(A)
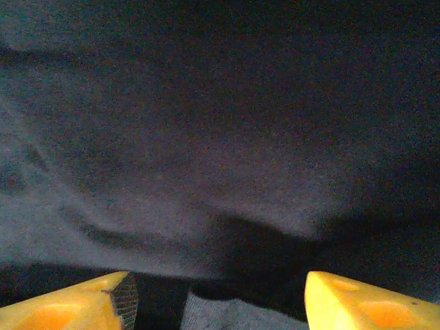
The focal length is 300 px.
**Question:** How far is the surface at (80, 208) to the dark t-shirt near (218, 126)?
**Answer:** 0.072 meters

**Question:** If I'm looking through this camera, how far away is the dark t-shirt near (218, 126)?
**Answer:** 0.086 meters

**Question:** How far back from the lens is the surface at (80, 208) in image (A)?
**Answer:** 0.120 meters

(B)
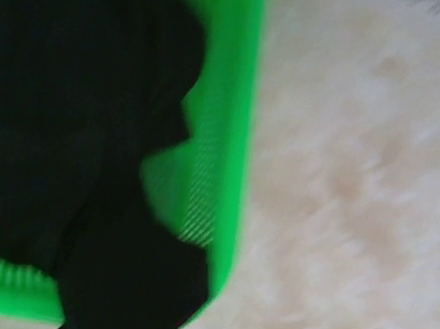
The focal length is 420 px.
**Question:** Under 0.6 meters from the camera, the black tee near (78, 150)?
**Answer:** Yes

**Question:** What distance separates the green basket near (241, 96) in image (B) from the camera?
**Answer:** 0.311 meters

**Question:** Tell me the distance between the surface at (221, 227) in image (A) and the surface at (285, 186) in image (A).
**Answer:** 0.029 meters

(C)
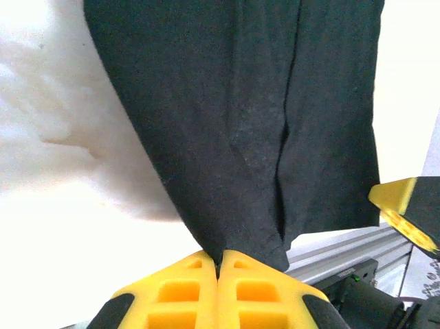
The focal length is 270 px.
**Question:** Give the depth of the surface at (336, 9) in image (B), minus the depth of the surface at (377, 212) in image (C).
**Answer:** 0.214 meters

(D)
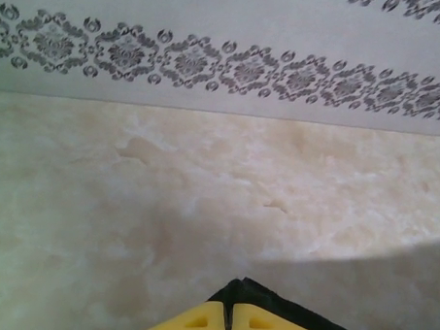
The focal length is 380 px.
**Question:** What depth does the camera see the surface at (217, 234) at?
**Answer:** 0.372 meters

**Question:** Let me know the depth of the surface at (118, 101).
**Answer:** 0.404 meters

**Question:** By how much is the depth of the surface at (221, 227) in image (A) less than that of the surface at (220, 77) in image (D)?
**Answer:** 0.283 meters

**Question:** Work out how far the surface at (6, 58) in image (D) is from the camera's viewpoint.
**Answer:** 0.336 meters

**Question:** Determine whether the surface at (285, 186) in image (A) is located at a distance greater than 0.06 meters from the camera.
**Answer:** Yes

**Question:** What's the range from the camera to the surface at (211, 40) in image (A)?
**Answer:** 0.074 meters

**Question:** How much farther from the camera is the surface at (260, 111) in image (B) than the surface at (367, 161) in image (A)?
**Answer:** 0.339 meters

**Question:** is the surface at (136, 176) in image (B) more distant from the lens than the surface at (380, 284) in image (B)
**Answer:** No

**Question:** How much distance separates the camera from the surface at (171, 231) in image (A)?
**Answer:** 0.114 meters

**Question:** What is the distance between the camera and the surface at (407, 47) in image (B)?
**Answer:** 0.476 meters

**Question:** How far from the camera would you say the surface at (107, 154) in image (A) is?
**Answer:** 0.102 meters

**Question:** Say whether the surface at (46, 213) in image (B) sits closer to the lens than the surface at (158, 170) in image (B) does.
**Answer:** Yes

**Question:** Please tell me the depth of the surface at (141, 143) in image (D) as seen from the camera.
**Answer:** 0.392 meters

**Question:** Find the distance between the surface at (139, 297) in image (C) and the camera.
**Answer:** 0.062 meters

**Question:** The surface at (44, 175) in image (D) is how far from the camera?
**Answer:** 0.346 meters

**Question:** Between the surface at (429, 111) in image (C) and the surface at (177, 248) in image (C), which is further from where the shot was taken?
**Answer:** The surface at (429, 111) in image (C)

